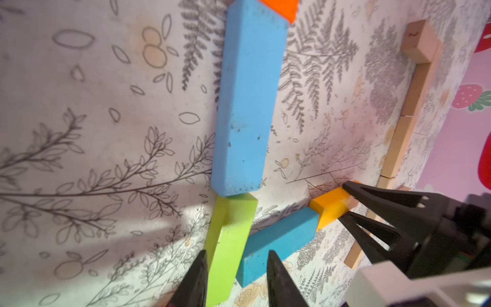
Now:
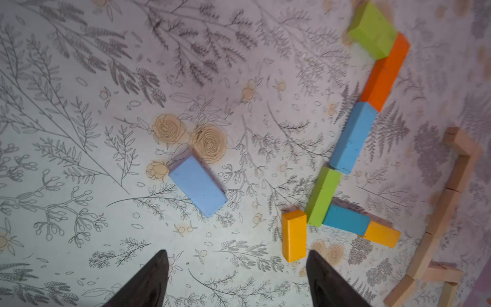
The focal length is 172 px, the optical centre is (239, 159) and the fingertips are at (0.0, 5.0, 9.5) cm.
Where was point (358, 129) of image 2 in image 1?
[252, 86]
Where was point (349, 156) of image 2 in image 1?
[244, 162]
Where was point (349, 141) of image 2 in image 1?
[235, 127]
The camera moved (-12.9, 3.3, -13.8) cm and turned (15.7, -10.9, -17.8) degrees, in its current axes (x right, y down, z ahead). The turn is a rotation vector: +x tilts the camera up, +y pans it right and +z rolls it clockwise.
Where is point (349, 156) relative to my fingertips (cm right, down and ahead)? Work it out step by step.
In image 1: (244, 162)
Lens distortion: small
Corrected for the turn = (244, 162) rotated by (-15.7, 10.9, 17.8) degrees = (269, 217)
Disparity in x = 269 − 349 = -80 px
Pixels from centre = 269 − 239 = 30 px
Depth = (focal length × move right − pixels from centre × move ahead) / disparity = (172 × (-12.9) − 30 × (-13.8)) / (-80) = (-2218.8 − (-414)) / (-80) = -1804.8 / (-80) = 22.6 cm
Right of the camera ≈ 14.6 cm
Down from the camera ≈ -0.3 cm
Offset = (right, down, depth) − fingertips = (14.6, -0.3, 22.6) − (0.0, 5.0, 9.5) = (14.6, -5.3, 13.1) cm
If I closed now, would that point be between the fingertips? no
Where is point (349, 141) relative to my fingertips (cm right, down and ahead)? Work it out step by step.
In image 1: (235, 127)
Lens distortion: small
Corrected for the turn = (235, 127) rotated by (-15.7, 10.9, 17.8) degrees = (270, 179)
Disparity in x = 270 − 349 = -79 px
Pixels from centre = 270 − 239 = 31 px
Depth = (focal length × move right − pixels from centre × move ahead) / disparity = (172 × (-12.9) − 31 × (-13.8)) / (-79) = (-2218.8 − (-427.8)) / (-79) = -1791 / (-79) = 22.7 cm
Right of the camera ≈ 14.7 cm
Down from the camera ≈ -2.2 cm
Offset = (right, down, depth) − fingertips = (14.7, -2.2, 22.7) − (0.0, 5.0, 9.5) = (14.7, -7.2, 13.2) cm
If I closed now, would that point be between the fingertips? no
